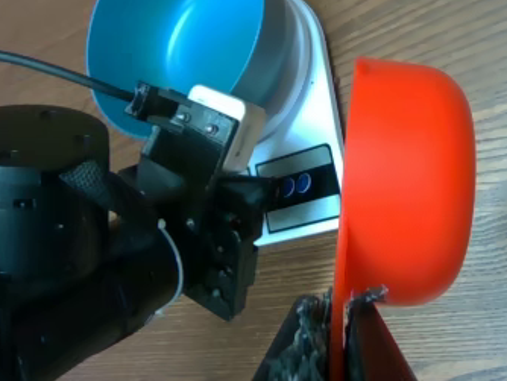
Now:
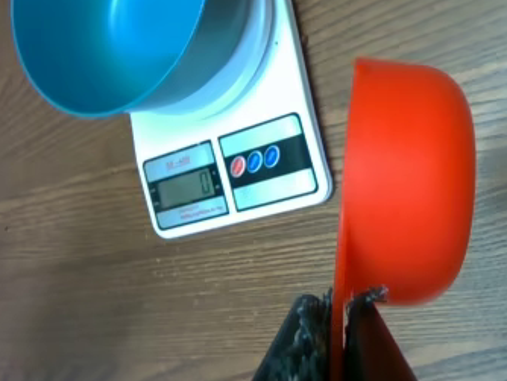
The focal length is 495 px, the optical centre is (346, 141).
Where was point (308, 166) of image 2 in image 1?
[336, 192]
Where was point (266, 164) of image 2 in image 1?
[298, 190]
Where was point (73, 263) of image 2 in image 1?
hidden
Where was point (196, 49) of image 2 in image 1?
[245, 83]
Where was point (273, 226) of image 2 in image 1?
[301, 248]
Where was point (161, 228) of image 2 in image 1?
hidden
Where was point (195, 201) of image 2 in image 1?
hidden
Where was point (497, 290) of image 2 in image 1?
[506, 311]
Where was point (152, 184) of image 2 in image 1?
hidden
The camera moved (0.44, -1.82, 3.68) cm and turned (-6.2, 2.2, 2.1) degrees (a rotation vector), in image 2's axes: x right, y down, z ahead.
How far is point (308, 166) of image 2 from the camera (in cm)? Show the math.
Match in image 1: (336, 192)
Lens distortion: small
Corrected for the turn = (336, 192) rotated by (6.2, -2.2, -2.1) degrees = (318, 139)
Parallax in y = 139 - 166 = -27 px
Pixels from centre = 139 - 141 = -2 px
Depth = (focal length * move down - pixels from centre * move ahead) / parallax = (495 * (-1.82) - (-2) * 3.68) / (-27) = (-900.9 - (-7.36)) / (-27) = -893.54 / (-27) = 33.1 cm
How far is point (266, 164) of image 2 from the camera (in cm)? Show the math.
Match in image 1: (298, 190)
Lens distortion: small
Corrected for the turn = (298, 190) rotated by (6.2, -2.2, -2.1) degrees = (280, 138)
Parallax in y = 138 - 164 = -26 px
Pixels from centre = 138 - 141 = -3 px
Depth = (focal length * move down - pixels from centre * move ahead) / parallax = (495 * (-1.82) - (-3) * 3.68) / (-26) = (-900.9 - (-11.04)) / (-26) = -889.86 / (-26) = 34.2 cm
